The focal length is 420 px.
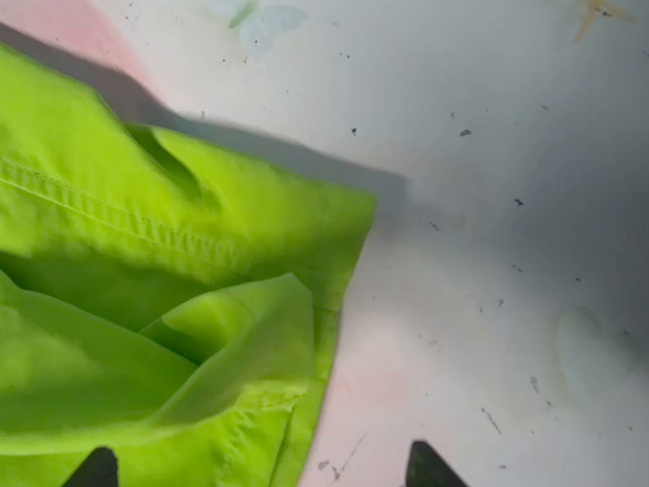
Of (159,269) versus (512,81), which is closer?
(159,269)

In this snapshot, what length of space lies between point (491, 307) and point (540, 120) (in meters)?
0.077

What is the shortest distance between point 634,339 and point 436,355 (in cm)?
7.9

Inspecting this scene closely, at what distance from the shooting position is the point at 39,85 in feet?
0.529

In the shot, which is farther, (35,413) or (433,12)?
(433,12)

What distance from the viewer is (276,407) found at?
0.173m

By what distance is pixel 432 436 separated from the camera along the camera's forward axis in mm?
187

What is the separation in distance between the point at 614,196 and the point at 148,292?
0.197 m

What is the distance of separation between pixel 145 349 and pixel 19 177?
87 mm

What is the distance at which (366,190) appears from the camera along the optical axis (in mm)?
187

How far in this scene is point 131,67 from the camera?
0.176m

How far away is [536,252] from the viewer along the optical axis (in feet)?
0.638

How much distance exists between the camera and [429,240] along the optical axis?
0.190 m

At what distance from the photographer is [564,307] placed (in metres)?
0.195

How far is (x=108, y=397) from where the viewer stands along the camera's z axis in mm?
150

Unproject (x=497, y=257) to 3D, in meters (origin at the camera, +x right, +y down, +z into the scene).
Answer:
(0.069, 0.005, 0.193)

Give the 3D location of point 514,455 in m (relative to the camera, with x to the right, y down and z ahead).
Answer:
(0.073, 0.078, 0.190)

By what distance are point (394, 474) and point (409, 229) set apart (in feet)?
0.307

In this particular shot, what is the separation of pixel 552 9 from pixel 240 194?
0.155 m

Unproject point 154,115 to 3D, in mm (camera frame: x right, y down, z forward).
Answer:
(-76, -53, 176)
